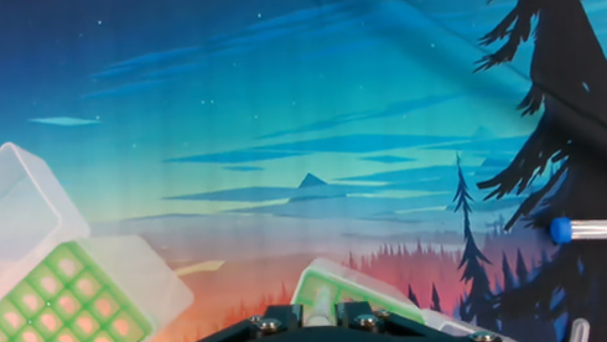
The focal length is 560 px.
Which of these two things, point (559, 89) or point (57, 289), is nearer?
point (57, 289)

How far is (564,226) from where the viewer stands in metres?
0.474

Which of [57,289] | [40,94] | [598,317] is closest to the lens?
[57,289]

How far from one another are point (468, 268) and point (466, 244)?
2.1 cm

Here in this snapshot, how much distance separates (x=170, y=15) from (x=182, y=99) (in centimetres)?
8.0

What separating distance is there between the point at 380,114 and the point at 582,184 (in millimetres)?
189

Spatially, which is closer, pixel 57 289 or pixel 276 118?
pixel 57 289

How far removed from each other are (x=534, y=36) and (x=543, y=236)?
18.0 cm

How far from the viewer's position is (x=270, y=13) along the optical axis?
0.516 m

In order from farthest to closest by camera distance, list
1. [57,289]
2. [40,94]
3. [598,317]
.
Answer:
1. [40,94]
2. [598,317]
3. [57,289]

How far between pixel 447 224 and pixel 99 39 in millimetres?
361

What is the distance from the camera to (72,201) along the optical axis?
51.7 cm

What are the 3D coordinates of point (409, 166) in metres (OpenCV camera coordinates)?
(0.095, -0.004, 0.500)

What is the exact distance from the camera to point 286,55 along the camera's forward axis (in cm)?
51.3

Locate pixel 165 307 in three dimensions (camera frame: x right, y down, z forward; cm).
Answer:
(-12.3, 12.2, 50.5)

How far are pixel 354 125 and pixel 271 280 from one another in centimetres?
15.8

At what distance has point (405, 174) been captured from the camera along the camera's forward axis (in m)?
0.500

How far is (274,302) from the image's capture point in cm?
50.1

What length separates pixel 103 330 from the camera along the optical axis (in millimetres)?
373

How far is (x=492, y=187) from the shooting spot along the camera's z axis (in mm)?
494

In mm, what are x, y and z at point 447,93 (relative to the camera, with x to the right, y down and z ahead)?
(130, -70, 500)

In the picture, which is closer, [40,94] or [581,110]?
[581,110]

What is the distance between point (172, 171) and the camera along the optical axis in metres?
0.514
